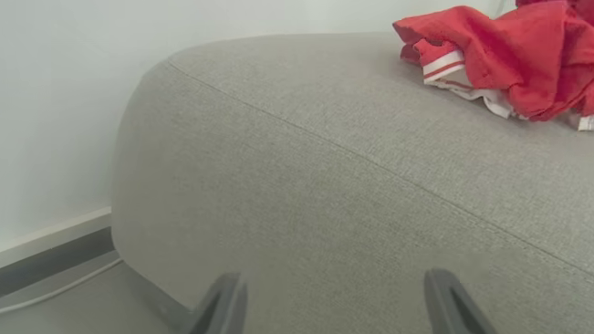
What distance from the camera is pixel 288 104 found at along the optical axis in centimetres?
38.8

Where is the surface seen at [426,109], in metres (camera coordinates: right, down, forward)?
(0.113, -0.049, 0.393)

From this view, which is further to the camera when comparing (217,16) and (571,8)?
(217,16)

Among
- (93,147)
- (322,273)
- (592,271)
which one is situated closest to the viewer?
(592,271)

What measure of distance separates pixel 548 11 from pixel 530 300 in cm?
25.3

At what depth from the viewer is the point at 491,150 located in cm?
35.1

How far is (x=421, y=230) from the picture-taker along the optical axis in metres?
0.308

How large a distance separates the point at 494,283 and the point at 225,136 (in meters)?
0.242

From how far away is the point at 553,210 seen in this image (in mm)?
300

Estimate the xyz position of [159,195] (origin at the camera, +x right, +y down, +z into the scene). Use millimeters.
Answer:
(-129, 28, 436)

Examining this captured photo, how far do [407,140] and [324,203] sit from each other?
83 mm

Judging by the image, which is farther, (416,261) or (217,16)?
(217,16)

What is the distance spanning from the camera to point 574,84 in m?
0.361

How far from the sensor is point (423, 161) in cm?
33.4

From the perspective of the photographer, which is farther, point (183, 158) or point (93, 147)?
point (93, 147)

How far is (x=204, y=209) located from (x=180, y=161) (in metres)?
0.047

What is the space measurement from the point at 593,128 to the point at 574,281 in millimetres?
221

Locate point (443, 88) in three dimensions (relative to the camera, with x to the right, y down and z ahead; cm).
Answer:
(14.3, -7.6, 43.8)

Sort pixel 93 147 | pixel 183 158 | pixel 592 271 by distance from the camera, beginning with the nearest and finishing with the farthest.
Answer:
pixel 592 271
pixel 183 158
pixel 93 147

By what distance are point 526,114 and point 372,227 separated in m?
0.187

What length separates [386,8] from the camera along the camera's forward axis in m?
1.107

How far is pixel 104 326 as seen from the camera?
22.16 inches

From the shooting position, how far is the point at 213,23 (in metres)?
0.709
